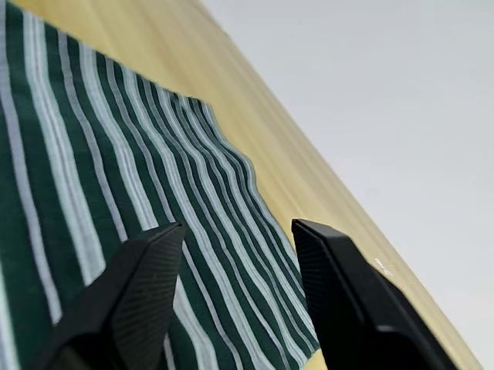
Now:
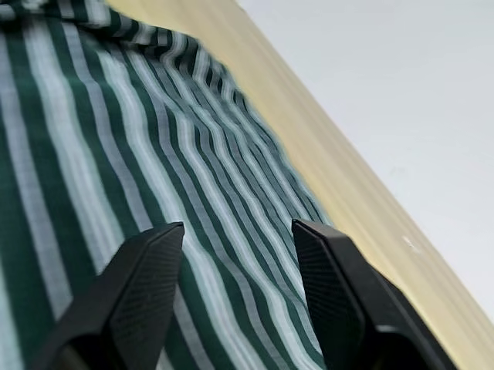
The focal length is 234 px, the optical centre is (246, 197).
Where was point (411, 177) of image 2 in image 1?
[377, 202]
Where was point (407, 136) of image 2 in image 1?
[373, 162]
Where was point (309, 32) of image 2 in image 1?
[282, 60]
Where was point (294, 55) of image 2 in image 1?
[268, 81]
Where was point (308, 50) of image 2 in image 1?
[281, 76]
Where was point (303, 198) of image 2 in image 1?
[260, 224]
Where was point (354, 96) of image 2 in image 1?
[324, 122]
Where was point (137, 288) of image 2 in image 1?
on the gripper
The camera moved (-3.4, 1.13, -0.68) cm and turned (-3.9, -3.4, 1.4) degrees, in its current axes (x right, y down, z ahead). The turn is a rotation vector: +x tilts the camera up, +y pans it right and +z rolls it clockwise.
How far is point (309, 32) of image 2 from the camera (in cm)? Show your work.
In image 1: (282, 60)
Lens distortion: small
With the camera's turn undone = (282, 60) rotated by (3.9, 3.4, -1.4) degrees = (295, 35)
Shift in x = 295 - 309 = -14 px
Pixels from centre = 295 - 246 = 49 px
Depth = (focal length × move right - pixels from centre × move ahead) / shift = (234 × (-3.4) - 49 × (-0.68)) / (-14) = (-795.6 - (-33.32)) / (-14) = -762.28 / (-14) = 54.4 cm
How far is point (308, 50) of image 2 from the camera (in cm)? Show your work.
In image 1: (281, 76)
Lens distortion: small
With the camera's turn undone = (281, 76) rotated by (3.9, 3.4, -1.4) degrees = (294, 53)
Shift in x = 294 - 308 = -14 px
Pixels from centre = 294 - 246 = 48 px
Depth = (focal length × move right - pixels from centre × move ahead) / shift = (234 × (-3.4) - 48 × (-0.68)) / (-14) = (-795.6 - (-32.64)) / (-14) = -762.96 / (-14) = 54.5 cm
